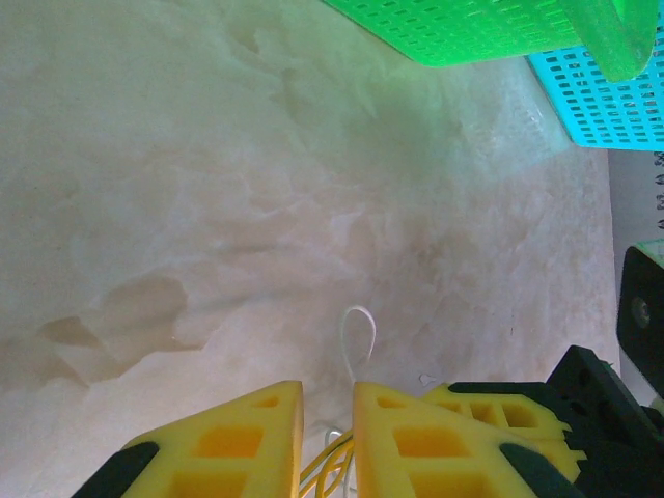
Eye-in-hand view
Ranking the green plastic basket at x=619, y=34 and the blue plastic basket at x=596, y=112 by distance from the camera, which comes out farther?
the blue plastic basket

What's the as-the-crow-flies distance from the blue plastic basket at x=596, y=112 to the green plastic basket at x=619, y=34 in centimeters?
25.2 cm

